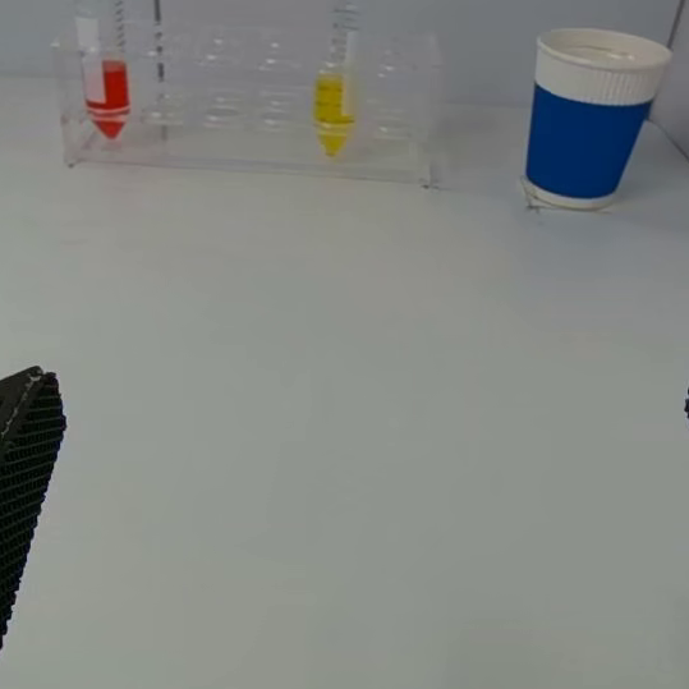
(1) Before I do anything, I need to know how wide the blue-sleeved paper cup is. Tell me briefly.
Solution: It's about 6.2 centimeters across.
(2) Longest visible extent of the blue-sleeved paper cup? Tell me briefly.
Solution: Somewhere around 11.0 centimeters.
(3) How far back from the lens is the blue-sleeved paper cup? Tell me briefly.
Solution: 45.9 centimeters.
